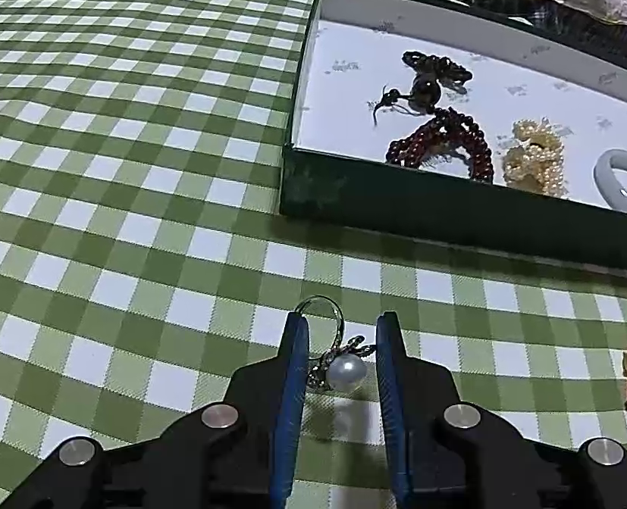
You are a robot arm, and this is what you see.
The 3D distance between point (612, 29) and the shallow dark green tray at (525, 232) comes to 89.6 cm.
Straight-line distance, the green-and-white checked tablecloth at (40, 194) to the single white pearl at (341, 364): 14.5 cm.
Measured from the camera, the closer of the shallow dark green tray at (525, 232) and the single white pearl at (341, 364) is the single white pearl.
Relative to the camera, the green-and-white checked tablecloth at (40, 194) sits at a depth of 17.4 cm.
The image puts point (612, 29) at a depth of 74.4 cm.
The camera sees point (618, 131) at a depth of 29.1 cm.
